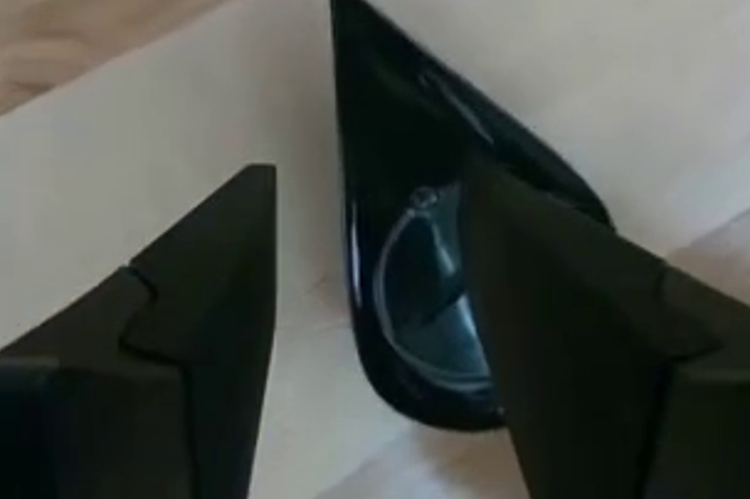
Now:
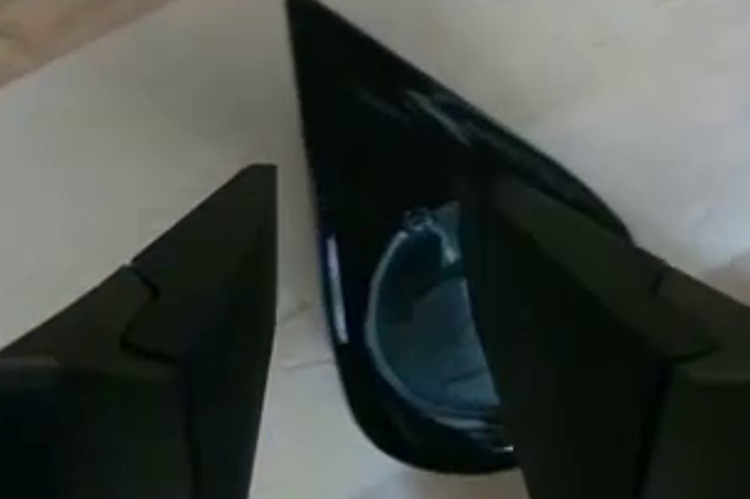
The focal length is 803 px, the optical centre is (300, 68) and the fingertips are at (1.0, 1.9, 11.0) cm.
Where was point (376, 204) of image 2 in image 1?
[391, 181]
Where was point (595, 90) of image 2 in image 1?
[581, 82]
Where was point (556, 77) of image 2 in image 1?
[548, 70]
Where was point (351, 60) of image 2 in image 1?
[382, 47]
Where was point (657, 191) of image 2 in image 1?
[636, 174]
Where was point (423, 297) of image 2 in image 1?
[427, 269]
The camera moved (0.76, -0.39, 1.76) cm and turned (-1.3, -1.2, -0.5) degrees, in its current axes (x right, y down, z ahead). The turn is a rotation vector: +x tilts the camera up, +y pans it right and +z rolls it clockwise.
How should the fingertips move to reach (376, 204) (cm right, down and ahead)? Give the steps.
Same point in image 1: (391, 181)
Lens distortion: small
With the camera's turn undone = (391, 181) rotated by (1.3, 1.2, 0.5) degrees = (407, 164)
Disparity in y = 164 - 204 = -40 px
Pixels from centre = 164 - 68 = 96 px
Depth = (focal length * move down - pixels from centre * move ahead) / disparity = (803 * (-0.39) - 96 * 1.76) / (-40) = (-313.17 - 168.96) / (-40) = -482.13 / (-40) = 12.1 cm
Right of the camera = (x - centre x) * depth / focal length = (376 - 300) * 12.1 / 803 = 1.1 cm
Down from the camera = (y - centre y) * depth / focal length = (204 - 68) * 12.1 / 803 = 2.0 cm
From the fingertips = (right, down, depth) - fingertips = (1.1, 2.0, 12.1) - (1.0, 1.9, 11.0) = (0.1, 0.1, 1.1) cm
If I closed now, would that point be between the fingertips? maybe
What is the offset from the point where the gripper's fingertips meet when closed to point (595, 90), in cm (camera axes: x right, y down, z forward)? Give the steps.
Same point in image 1: (581, 82)
Lens distortion: small
With the camera's turn undone = (581, 82) rotated by (1.3, 1.2, 0.5) degrees = (600, 66)
Disparity in y = 66 - 90 = -24 px
Pixels from centre = 66 - 68 = -2 px
Depth = (focal length * move down - pixels from centre * move ahead) / disparity = (803 * (-0.39) - (-2) * 1.76) / (-24) = (-313.17 - (-3.52)) / (-24) = -309.65 / (-24) = 12.9 cm
Right of the camera = (x - centre x) * depth / focal length = (595 - 300) * 12.9 / 803 = 4.7 cm
Down from the camera = (y - centre y) * depth / focal length = (90 - 68) * 12.9 / 803 = 0.4 cm
From the fingertips = (right, down, depth) - fingertips = (4.7, 0.4, 12.9) - (1.0, 1.9, 11.0) = (3.7, -1.5, 1.9) cm
If I closed now, would that point be between the fingertips? no
